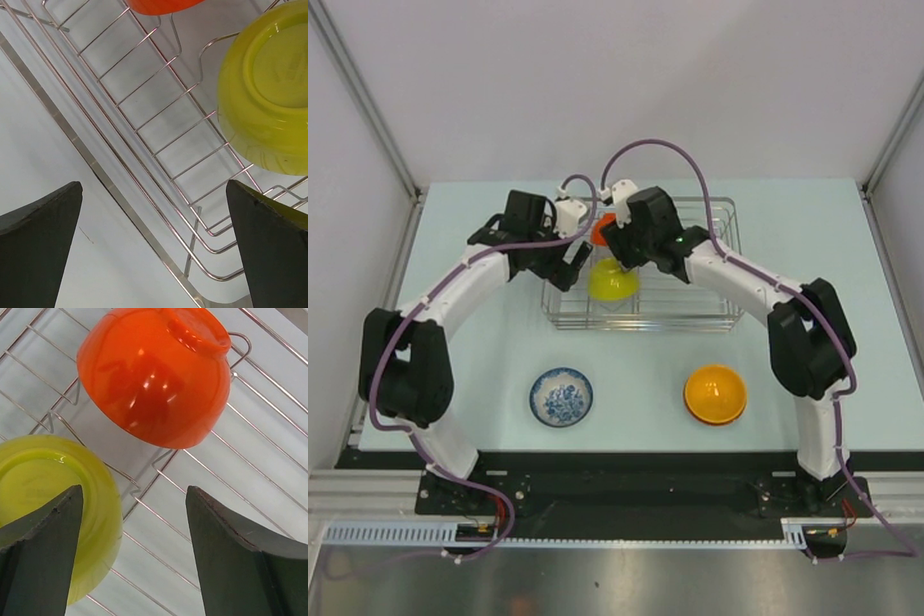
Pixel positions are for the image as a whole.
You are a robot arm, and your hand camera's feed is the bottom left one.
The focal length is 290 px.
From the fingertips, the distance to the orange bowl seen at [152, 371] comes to 2.7 inches.
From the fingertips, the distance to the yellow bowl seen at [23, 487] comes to 2.4 inches.
